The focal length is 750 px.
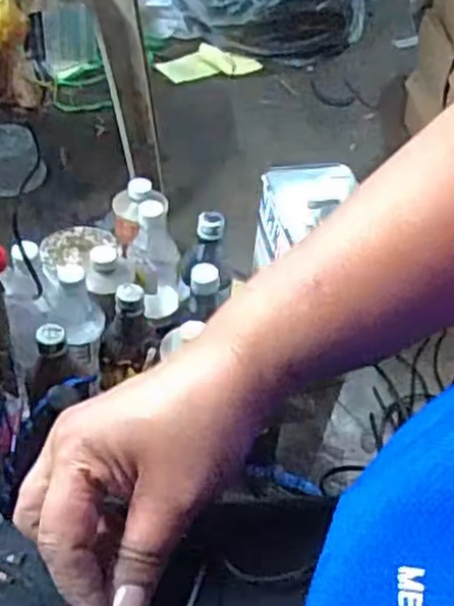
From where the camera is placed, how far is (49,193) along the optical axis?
1.19 metres

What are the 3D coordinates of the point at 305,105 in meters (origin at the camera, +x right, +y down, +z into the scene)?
(0.151, -0.380, 1.493)

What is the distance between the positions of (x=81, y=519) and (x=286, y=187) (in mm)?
649

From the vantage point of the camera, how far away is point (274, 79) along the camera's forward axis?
154.7 cm

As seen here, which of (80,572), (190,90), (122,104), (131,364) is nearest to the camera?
(80,572)

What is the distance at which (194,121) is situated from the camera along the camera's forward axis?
1368 mm

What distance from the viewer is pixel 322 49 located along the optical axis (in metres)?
1.58

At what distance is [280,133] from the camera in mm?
1413

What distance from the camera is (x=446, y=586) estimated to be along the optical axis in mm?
188

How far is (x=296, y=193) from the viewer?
2.872 feet

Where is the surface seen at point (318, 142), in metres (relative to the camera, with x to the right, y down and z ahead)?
(0.166, -0.294, 1.416)

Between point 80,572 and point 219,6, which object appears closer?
point 80,572

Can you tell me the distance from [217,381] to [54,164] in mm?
1030

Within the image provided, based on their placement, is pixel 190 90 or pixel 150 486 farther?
pixel 190 90

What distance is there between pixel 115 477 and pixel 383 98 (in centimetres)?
133.9

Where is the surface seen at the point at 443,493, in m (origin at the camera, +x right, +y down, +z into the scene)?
(0.056, 0.049, 0.193)

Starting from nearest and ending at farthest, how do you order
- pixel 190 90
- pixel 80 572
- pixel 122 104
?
pixel 80 572 < pixel 122 104 < pixel 190 90

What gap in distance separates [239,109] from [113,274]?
658mm

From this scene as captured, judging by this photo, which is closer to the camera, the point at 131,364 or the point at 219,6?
the point at 131,364

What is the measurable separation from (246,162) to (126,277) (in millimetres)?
518

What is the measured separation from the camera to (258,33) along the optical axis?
5.025 feet

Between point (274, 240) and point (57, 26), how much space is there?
0.74m

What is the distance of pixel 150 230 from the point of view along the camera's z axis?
918 millimetres
